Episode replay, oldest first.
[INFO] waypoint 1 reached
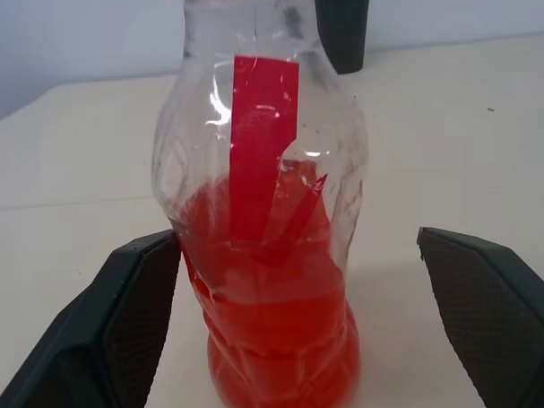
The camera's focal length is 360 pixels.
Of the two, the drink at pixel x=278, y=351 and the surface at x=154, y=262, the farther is the drink at pixel x=278, y=351.
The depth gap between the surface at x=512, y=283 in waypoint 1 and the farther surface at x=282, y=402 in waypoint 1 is 0.046 m.
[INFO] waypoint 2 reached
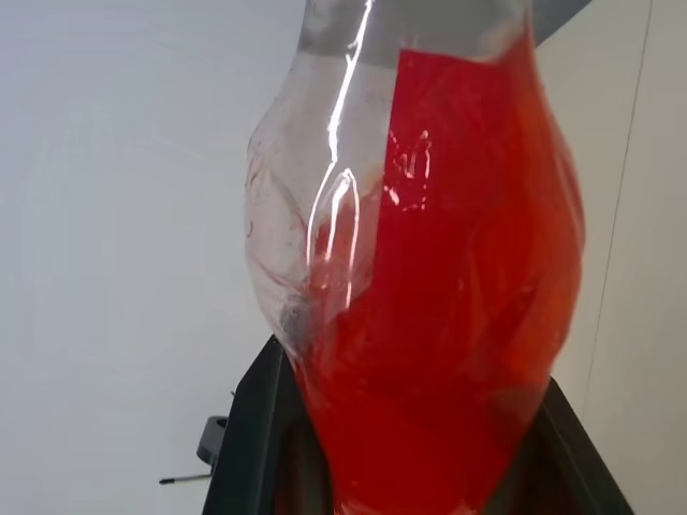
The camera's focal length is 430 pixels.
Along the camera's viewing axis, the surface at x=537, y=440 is 0.067 m out.
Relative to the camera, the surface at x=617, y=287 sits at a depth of 0.290 m.
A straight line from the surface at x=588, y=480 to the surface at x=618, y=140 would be 0.365 m long.
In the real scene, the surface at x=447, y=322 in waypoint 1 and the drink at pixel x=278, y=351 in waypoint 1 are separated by 0.046 m, point to point.
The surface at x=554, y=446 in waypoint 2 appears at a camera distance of 0.064 m.
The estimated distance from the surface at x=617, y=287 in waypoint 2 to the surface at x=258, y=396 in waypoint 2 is 0.304 m.
